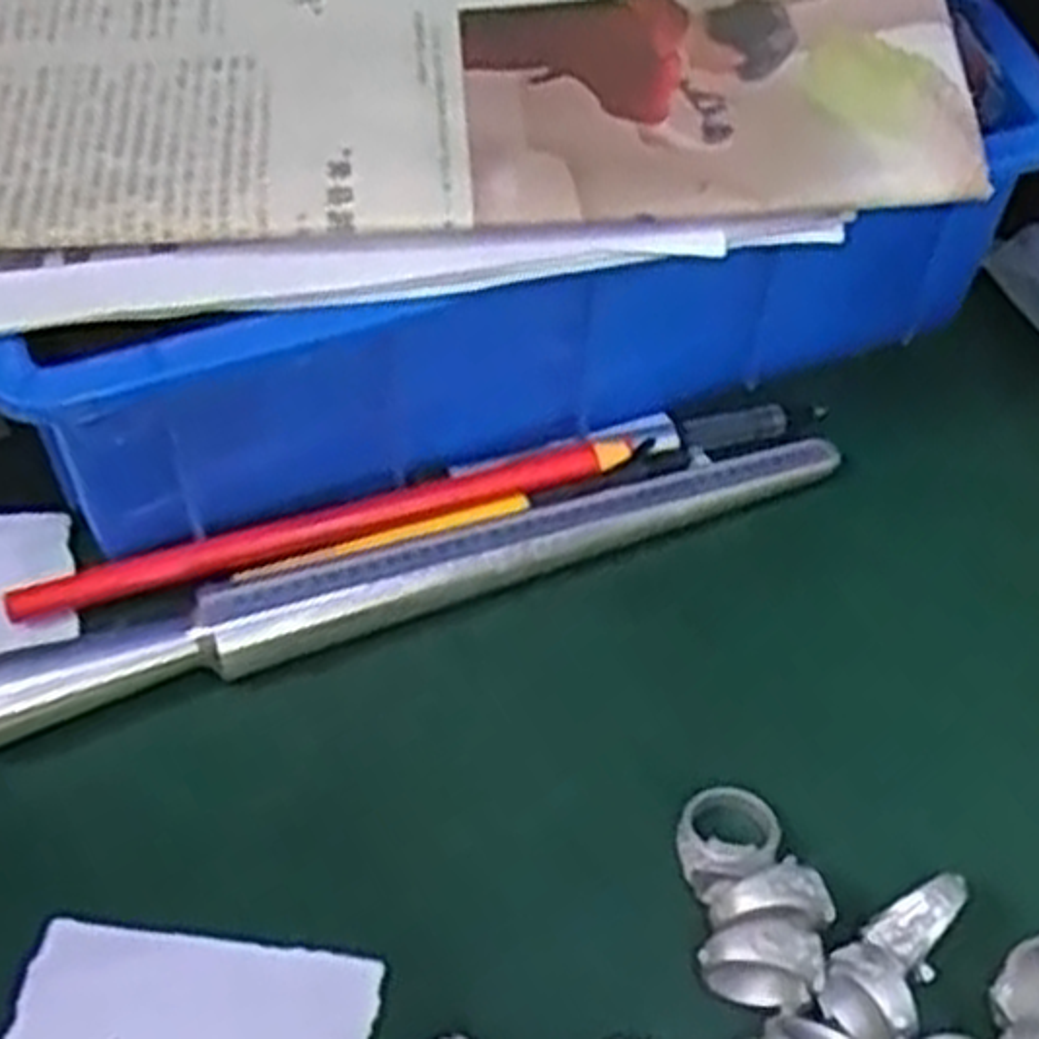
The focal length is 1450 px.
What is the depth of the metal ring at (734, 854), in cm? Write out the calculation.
Opposite edges: (680, 870), (775, 813)
Physical span across the view ≈ 2.6 cm
Span in the image = √((775 - 680)² + (870 - 813)²) = 111 px
Depth = focal length · physical span / span in the image = 1450 · 2.6 / 111 = 34.0 cm
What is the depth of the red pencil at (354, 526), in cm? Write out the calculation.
Opposite edges: (6, 612), (642, 444)
Physical span across the view ≈ 17.5 cm
Span in the image = √((642 - 6)² + (612 - 444)²) = 658 px
Depth = focal length · physical span / span in the image = 1450 · 17.5 / 658 = 38.6 cm
